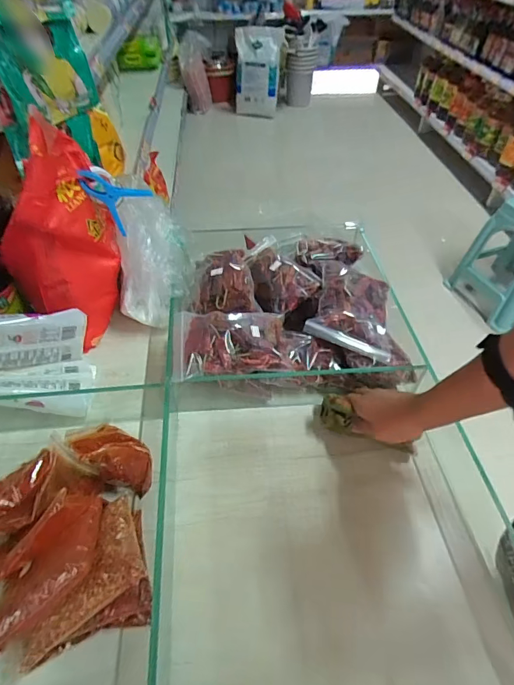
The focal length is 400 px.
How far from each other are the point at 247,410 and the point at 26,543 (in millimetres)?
335

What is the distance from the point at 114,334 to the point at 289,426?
37.5 centimetres

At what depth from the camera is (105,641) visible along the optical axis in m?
0.444

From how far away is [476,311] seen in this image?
2.031 metres

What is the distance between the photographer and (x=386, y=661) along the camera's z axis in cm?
43.2

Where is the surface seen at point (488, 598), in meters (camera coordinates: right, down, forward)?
(0.272, 0.302, 0.476)

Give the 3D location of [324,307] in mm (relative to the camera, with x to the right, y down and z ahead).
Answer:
(108, -56, 650)

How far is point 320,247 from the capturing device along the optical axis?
0.816 m

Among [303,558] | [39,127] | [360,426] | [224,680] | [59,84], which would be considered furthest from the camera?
[59,84]

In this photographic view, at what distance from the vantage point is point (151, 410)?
0.645 meters

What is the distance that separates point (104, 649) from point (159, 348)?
17.25 inches

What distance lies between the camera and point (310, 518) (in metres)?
0.535

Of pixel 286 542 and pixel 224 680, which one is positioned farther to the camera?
pixel 286 542

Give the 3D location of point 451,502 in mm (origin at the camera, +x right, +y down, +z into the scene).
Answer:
(263, 217, 548)

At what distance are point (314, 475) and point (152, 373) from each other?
320 millimetres

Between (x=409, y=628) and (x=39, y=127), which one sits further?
(x=39, y=127)

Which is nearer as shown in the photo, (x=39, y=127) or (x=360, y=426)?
(x=360, y=426)

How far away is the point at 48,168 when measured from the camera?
0.562m

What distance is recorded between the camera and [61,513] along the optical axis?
1.406 feet

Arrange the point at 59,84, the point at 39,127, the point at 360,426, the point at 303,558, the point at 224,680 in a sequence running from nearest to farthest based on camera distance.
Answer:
1. the point at 224,680
2. the point at 303,558
3. the point at 360,426
4. the point at 39,127
5. the point at 59,84

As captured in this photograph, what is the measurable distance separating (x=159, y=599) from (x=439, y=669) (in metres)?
0.311

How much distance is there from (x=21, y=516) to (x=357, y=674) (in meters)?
0.404

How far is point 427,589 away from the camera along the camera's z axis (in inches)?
18.75
